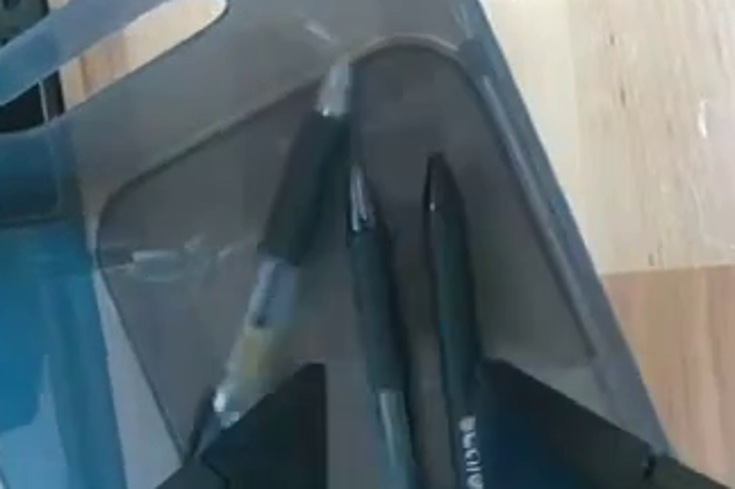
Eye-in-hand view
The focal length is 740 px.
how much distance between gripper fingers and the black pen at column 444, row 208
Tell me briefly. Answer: The fingertips are 8.0 centimetres from the black pen at column 444, row 208.
